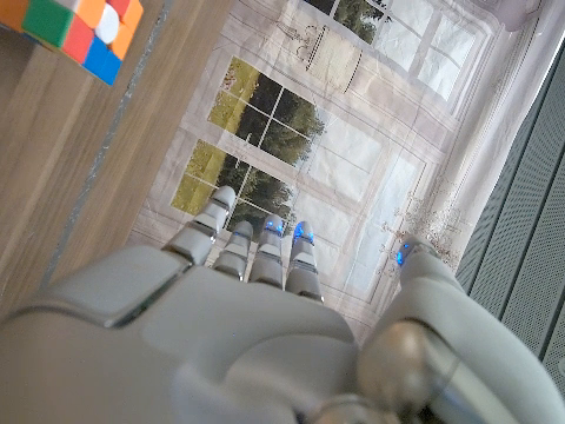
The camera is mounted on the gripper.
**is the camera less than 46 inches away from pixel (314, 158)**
yes

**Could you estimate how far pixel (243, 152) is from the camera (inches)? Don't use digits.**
twenty-four inches

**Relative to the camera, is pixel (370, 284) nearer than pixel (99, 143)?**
no

